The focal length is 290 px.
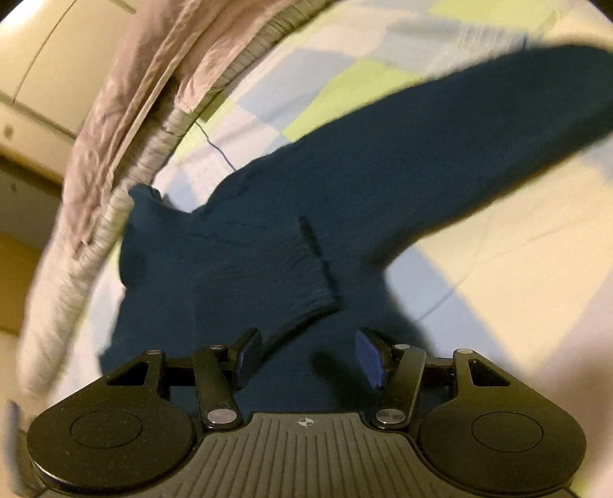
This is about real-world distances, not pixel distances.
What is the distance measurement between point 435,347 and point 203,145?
458 millimetres

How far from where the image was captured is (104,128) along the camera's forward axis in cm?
42.4

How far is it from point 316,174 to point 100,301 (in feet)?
1.942

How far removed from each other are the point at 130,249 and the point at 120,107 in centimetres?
30.4

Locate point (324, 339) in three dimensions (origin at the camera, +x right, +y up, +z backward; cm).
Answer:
(1.3, -5.6, -20.1)

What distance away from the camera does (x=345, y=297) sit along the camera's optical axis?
204mm

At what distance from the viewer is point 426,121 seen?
0.667 feet

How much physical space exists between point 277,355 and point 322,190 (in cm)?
14.6

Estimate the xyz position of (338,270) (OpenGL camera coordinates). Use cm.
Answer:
(2.3, -0.5, -21.3)

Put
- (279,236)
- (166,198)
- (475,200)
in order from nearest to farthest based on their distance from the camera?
(475,200) < (279,236) < (166,198)

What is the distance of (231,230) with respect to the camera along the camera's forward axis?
29.9 centimetres

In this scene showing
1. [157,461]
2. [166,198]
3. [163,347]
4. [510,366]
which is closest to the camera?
[157,461]

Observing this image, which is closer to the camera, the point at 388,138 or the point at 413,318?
the point at 413,318

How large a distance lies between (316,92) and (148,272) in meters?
0.354

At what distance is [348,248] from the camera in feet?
0.697

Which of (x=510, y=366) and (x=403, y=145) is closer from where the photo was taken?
(x=510, y=366)

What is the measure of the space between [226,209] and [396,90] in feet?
0.752

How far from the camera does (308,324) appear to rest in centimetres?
21.1

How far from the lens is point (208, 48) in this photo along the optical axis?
0.407 m

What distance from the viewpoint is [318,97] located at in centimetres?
30.9

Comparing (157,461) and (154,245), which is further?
(154,245)

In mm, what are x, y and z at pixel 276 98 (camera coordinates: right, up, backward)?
(-45, 242, -358)

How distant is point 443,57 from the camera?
222 mm
